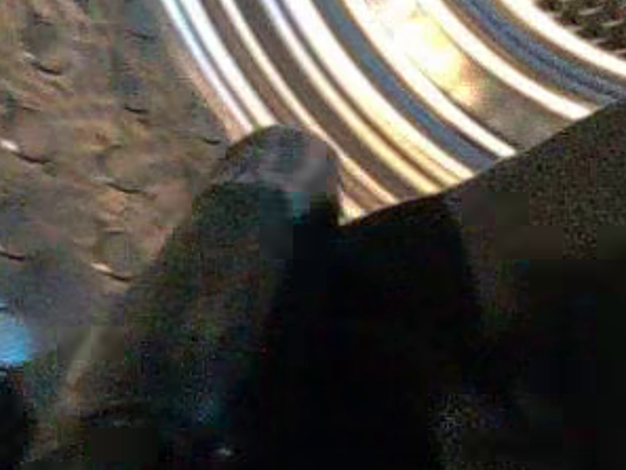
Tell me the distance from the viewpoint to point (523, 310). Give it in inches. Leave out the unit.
3.5

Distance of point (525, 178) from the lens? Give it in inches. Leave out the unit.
3.8

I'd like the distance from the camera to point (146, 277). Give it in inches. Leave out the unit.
2.8

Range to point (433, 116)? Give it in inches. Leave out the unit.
17.6

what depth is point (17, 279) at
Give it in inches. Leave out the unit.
13.0

